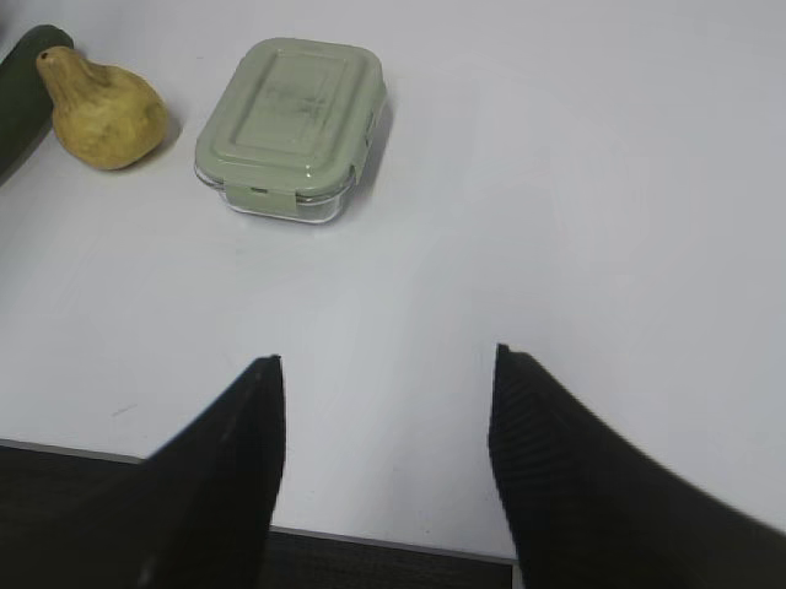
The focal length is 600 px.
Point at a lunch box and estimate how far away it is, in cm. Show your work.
Location: (292, 127)
Edges: (218, 102), (368, 153)
Size in pixels = sqrt((368 - 218)^2 + (153 - 102)^2) = 158 px
Actual size ≈ 10.6 cm
Distance = focal length * actual size / size in pixels = 600 * 10.6 / 158 = 40.3 cm
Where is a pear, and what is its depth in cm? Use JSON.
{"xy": [105, 111], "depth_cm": 40.5}
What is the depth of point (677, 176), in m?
0.442
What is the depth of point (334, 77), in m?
0.412
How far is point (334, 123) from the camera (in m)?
0.387
